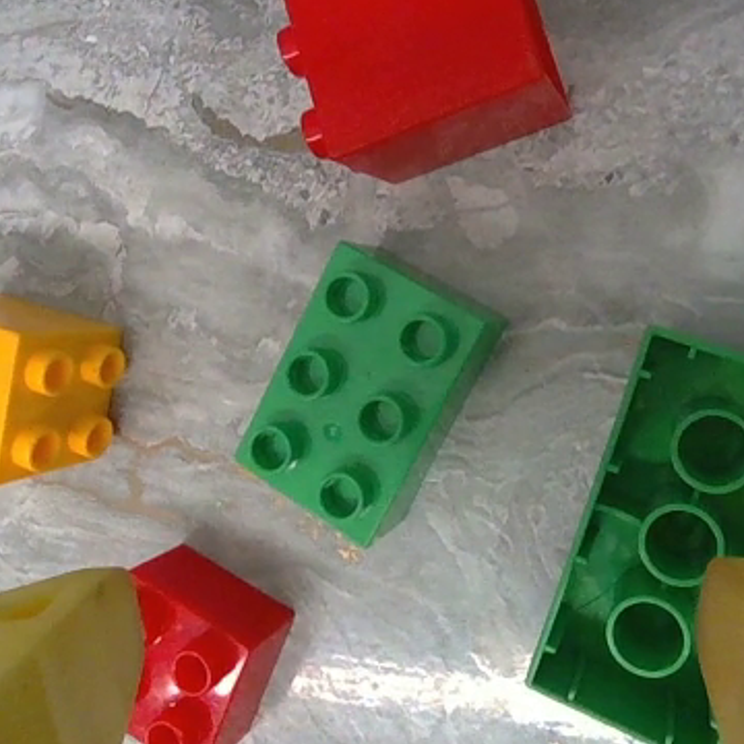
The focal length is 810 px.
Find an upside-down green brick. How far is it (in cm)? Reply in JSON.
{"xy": [689, 548], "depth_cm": 13.2}
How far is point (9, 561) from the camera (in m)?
0.198
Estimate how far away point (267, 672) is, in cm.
17.1
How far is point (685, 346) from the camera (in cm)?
12.7
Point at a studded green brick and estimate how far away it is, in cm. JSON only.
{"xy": [370, 391], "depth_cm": 14.7}
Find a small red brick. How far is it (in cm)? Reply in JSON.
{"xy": [207, 654], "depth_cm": 15.4}
